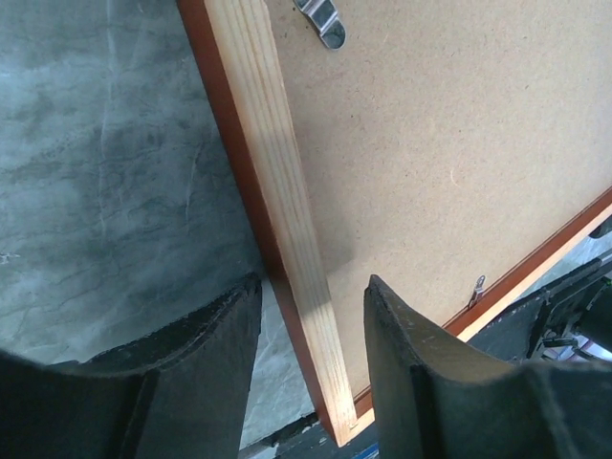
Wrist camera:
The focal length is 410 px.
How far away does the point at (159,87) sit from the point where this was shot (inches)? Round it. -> 4
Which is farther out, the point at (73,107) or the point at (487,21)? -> point at (487,21)
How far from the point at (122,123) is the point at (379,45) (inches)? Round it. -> 3
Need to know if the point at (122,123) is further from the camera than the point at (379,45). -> nope
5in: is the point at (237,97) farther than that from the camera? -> nope
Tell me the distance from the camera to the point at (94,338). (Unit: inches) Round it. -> 5
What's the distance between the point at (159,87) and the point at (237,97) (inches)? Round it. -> 1
